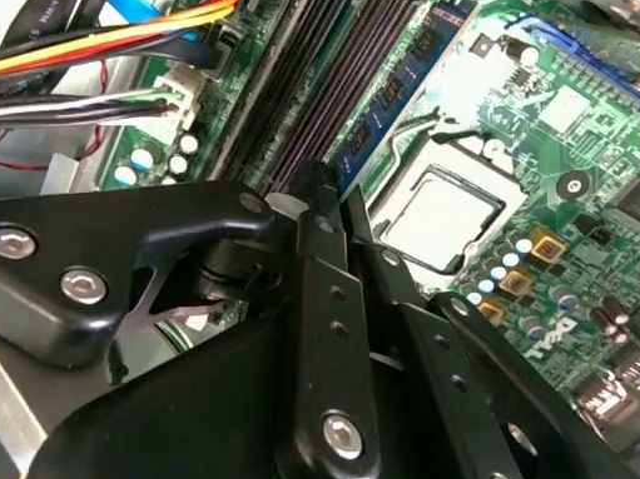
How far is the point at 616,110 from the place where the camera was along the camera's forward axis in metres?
0.177

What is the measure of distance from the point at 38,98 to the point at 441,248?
14.7 centimetres

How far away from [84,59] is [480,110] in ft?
0.418

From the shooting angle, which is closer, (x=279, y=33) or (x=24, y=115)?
(x=24, y=115)

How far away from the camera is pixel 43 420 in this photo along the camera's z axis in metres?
0.063

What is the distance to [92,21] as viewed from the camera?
11.3 centimetres

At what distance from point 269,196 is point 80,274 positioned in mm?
71

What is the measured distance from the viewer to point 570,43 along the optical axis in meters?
0.150

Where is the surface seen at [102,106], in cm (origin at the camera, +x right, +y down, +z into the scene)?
(-5.8, -3.5, 12.8)

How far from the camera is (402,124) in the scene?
176 mm

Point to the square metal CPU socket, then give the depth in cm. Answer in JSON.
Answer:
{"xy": [440, 214], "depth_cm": 19.0}

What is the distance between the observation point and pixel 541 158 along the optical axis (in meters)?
0.185

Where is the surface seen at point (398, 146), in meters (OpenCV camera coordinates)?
(0.028, -0.033, 0.179)

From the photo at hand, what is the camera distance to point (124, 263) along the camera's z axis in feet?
0.263

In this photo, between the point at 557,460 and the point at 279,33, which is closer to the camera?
the point at 557,460

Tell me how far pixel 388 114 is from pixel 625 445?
0.512ft

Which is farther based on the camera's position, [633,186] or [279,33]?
[633,186]

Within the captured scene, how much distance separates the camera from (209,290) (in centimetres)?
11.3
